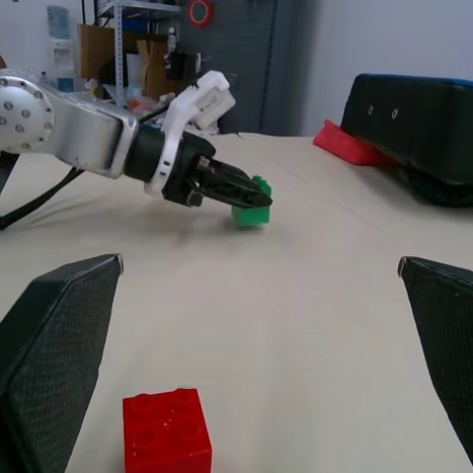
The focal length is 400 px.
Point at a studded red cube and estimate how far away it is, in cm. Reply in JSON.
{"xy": [168, 451], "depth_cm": 14.1}
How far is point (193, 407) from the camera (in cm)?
15.8
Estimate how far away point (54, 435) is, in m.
0.06
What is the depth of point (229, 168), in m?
0.36
